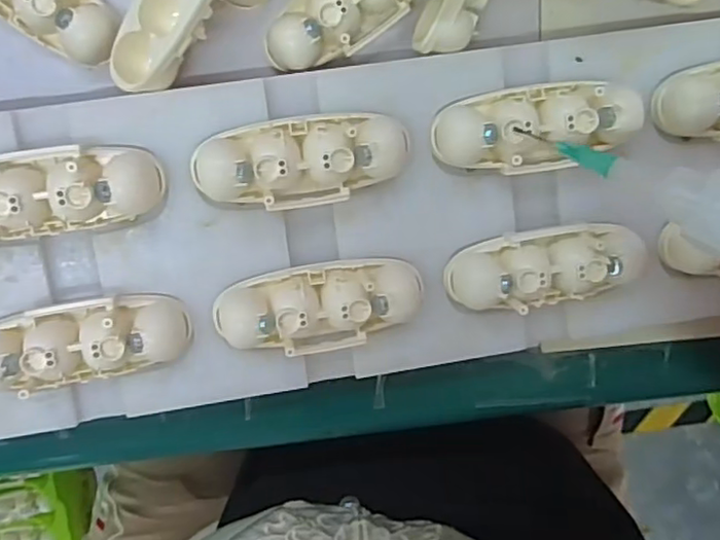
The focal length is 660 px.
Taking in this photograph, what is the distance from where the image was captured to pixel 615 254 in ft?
0.681

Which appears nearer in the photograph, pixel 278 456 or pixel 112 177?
pixel 112 177

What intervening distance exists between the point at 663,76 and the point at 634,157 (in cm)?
2.7

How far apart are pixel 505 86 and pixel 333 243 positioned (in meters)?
0.073

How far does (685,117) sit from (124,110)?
0.560 ft

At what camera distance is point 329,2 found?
19.3 cm

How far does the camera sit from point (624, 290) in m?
0.223

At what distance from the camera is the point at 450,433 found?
435mm

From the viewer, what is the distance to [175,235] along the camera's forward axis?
198 millimetres

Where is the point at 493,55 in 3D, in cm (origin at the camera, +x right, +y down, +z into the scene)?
(4.1, -6.7, 20.0)

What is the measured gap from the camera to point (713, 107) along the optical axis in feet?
0.654

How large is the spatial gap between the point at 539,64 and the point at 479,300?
7.7cm

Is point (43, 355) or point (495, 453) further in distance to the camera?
point (495, 453)

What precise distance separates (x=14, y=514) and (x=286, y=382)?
41.5 cm

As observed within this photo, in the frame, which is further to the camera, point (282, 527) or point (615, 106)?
point (282, 527)

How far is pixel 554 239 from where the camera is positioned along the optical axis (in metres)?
0.215

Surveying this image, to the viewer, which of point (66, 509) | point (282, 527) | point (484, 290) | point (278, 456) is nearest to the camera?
point (484, 290)

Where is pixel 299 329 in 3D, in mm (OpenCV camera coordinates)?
(-18, 17, 196)

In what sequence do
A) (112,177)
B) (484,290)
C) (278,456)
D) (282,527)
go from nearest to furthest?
(112,177)
(484,290)
(282,527)
(278,456)

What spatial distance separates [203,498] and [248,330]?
231mm

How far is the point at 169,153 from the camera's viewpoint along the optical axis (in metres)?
0.191

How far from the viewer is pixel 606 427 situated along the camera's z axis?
43.7 centimetres

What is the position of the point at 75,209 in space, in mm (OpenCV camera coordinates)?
(-80, -17, 180)
